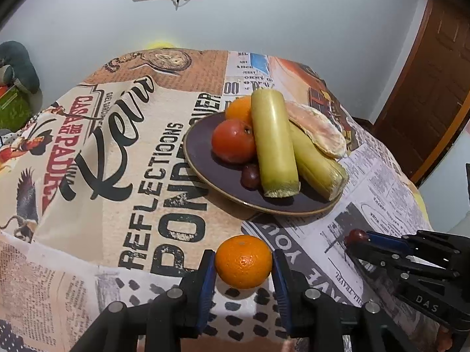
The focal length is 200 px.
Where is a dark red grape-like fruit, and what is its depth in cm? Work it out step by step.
Position in the image: (250, 180)
Endpoints: (250, 163), (250, 189)
Size in the image = 189 - 163 = 26 px
True size ≈ 2.6 cm
Distance = focal length * true size / size in the image = 200 * 2.6 / 26 = 20.0 cm
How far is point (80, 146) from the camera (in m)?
0.191
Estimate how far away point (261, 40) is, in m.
0.985
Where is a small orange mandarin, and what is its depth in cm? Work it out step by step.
Position in the image: (243, 258)
Endpoints: (215, 261), (271, 261)
Size in the image = 271 - 215 = 56 px
True size ≈ 3.2 cm
Distance = focal length * true size / size in the image = 200 * 3.2 / 56 = 11.4 cm
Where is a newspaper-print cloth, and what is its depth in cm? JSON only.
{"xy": [97, 212], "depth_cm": 15.5}
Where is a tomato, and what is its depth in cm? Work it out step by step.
Position in the image: (232, 138)
Endpoints: (211, 144), (253, 139)
Size in the image = sqrt((253 - 211)^2 + (144 - 139)^2) = 42 px
True size ≈ 4.3 cm
Distance = focal length * true size / size in the image = 200 * 4.3 / 42 = 20.5 cm
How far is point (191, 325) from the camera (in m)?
0.065
